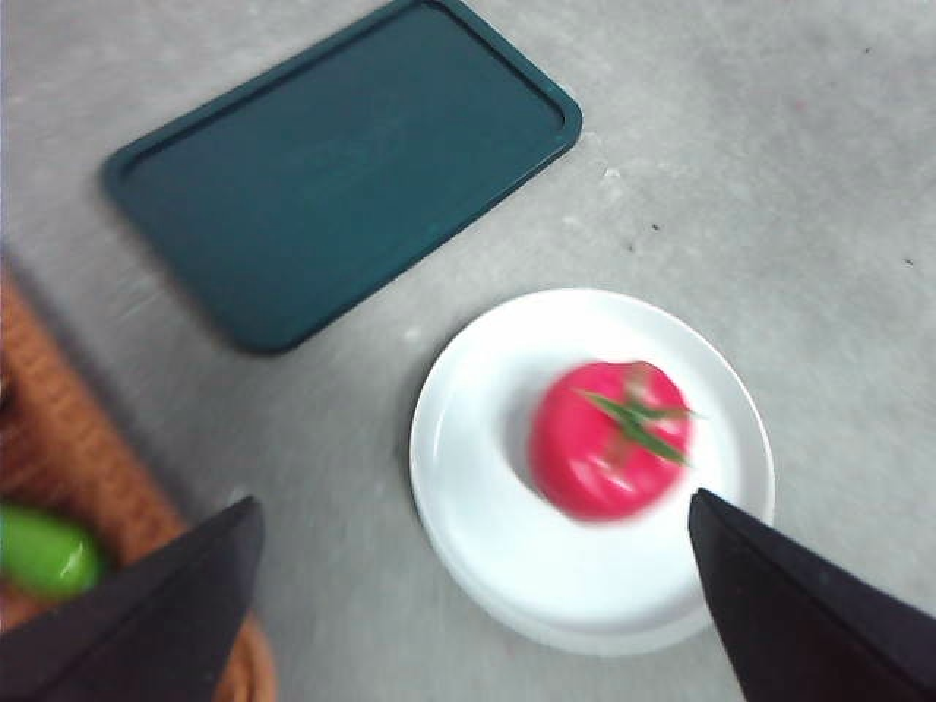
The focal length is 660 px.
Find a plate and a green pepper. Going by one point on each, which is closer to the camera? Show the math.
Plate: at (612, 588), depth ≈ 32.8 cm
Green pepper: at (50, 556), depth ≈ 27.1 cm
Comparison: 27.1 < 32.8
Answer: green pepper
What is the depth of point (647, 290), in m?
0.403
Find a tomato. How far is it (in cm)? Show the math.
Location: (612, 423)
Opposite edges: (530, 440), (689, 440)
Apparent span = 689 - 530 = 159 px
Actual span ≈ 7.3 cm
Depth = focal length * actual span / apparent span = 660 * 7.3 / 159 = 30.3 cm
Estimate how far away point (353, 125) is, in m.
0.425
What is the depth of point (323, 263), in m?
0.382
